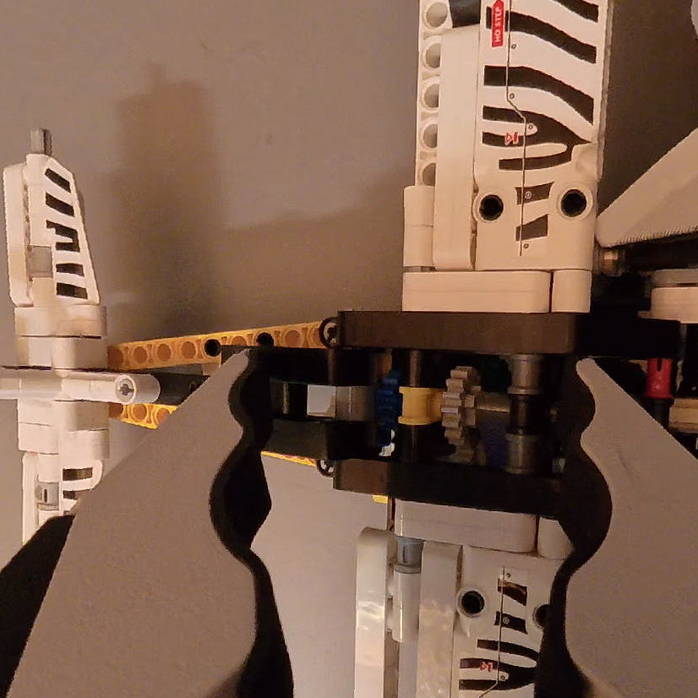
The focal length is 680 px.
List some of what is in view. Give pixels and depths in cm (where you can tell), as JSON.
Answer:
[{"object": "yellow perforated beam", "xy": [210, 351]}, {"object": "brick-built aircraft model", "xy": [509, 22], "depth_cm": 12.8}]

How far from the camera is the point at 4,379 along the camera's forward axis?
0.592 feet

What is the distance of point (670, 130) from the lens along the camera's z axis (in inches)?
8.55

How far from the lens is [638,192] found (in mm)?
124

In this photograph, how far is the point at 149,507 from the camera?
0.312 ft

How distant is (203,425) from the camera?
4.47 inches

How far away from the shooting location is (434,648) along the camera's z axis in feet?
0.447

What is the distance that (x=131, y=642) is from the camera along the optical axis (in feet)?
0.243
